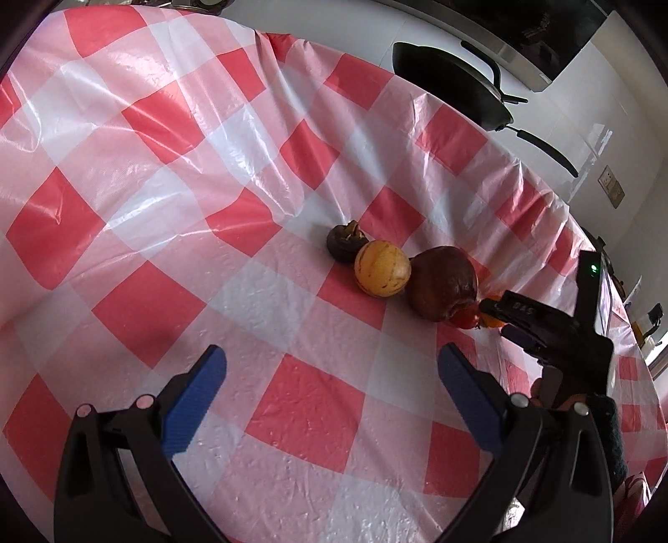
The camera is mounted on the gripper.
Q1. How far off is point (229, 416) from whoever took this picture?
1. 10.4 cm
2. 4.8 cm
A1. 1. 10.4 cm

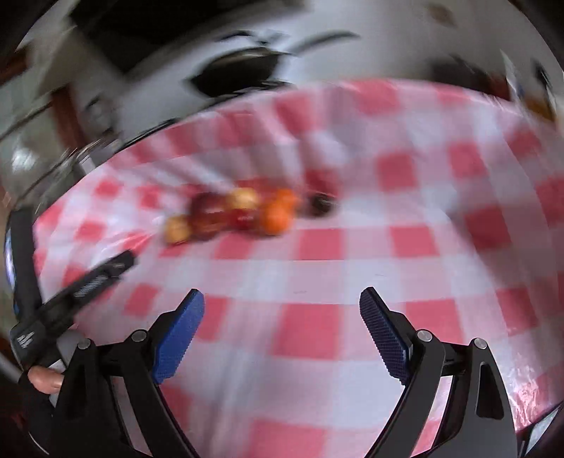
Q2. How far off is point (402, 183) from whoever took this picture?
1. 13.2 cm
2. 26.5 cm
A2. 2. 26.5 cm

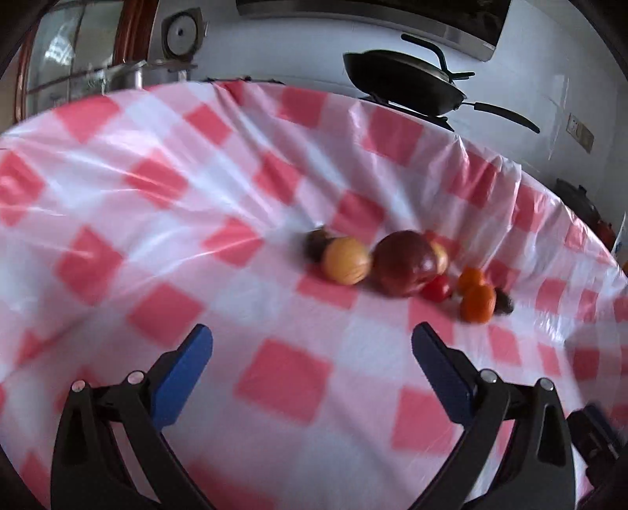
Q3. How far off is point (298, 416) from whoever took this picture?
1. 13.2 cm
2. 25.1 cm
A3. 1. 13.2 cm

